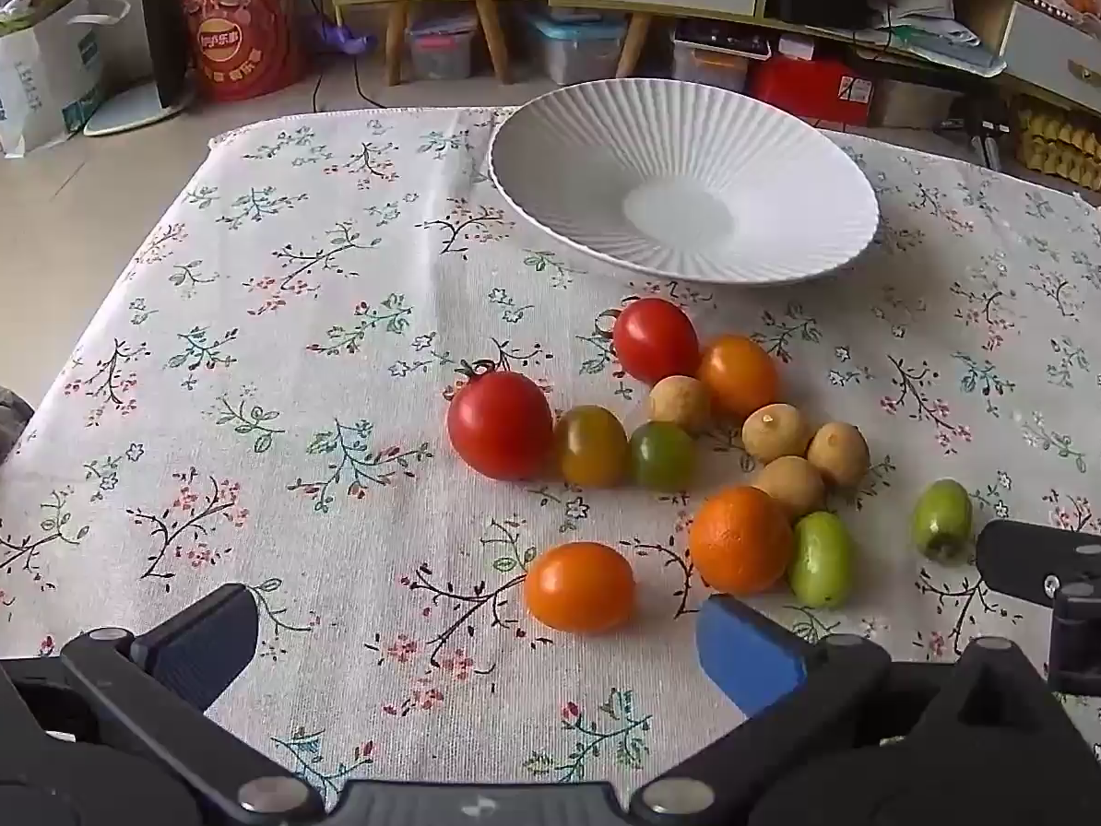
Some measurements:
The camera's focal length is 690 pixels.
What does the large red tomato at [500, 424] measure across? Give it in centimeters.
approx. 3.8 cm
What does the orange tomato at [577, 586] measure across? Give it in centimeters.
approx. 3.5 cm
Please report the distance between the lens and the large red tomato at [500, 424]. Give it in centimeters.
approx. 24.0 cm
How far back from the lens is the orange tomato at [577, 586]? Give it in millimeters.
approx. 206 mm
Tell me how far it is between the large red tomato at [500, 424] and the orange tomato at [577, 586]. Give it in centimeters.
approx. 6.5 cm
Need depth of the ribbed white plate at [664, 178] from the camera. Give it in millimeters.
approx. 367 mm
